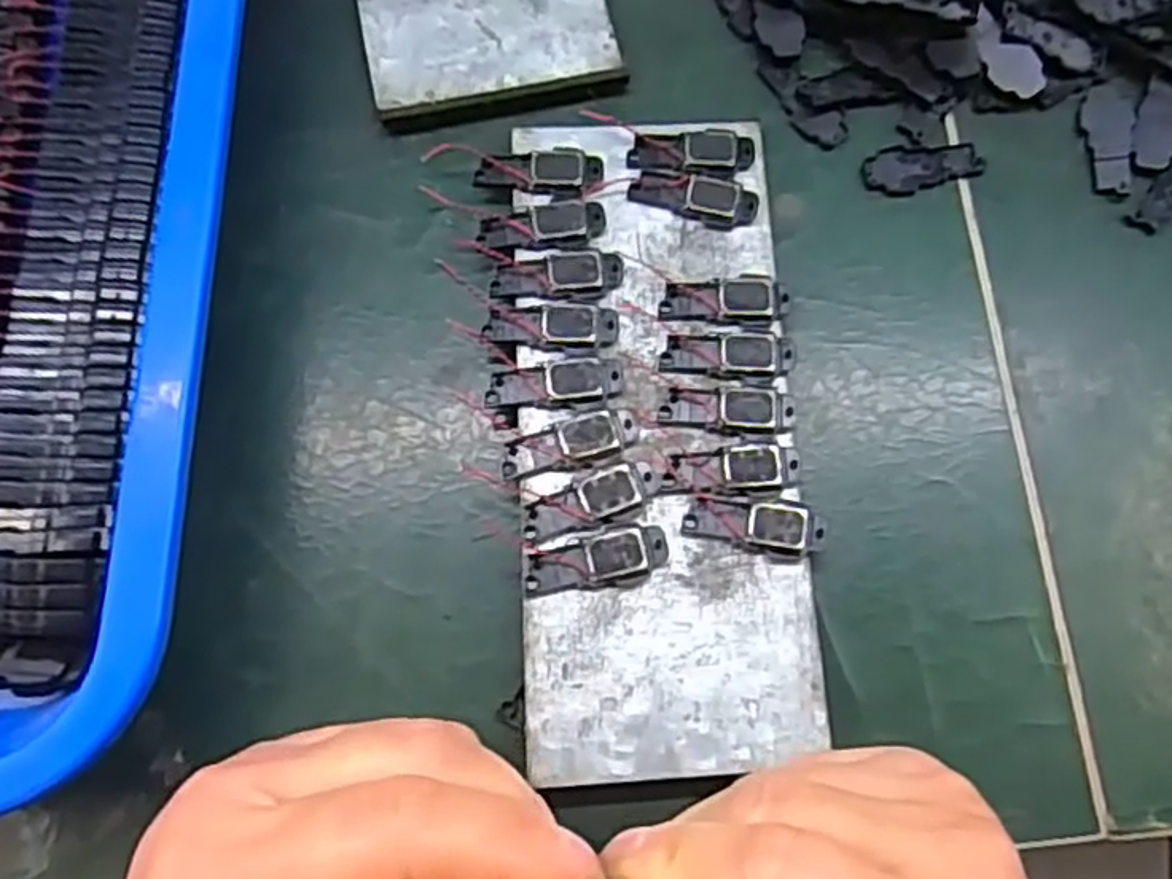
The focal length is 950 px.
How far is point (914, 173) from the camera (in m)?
0.309
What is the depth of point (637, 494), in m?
0.268
